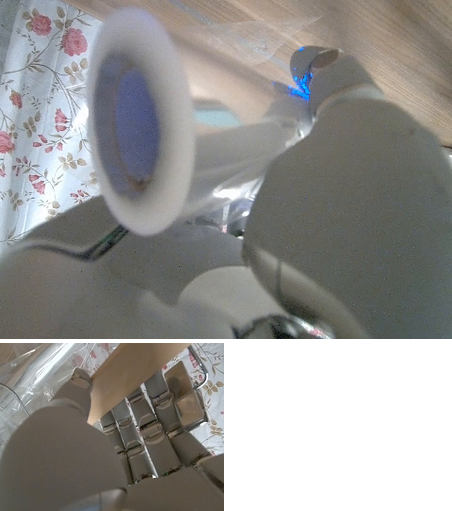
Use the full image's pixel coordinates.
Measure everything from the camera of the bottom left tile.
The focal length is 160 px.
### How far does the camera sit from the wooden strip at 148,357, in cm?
Its depth is about 10.8 centimetres.

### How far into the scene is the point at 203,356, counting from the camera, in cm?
Around 52.7 centimetres.

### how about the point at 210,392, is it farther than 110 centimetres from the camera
No.

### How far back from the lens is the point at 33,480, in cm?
Close to 5.0 centimetres.

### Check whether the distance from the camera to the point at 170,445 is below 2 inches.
No.

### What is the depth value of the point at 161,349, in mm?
I'd estimate 105 millimetres.

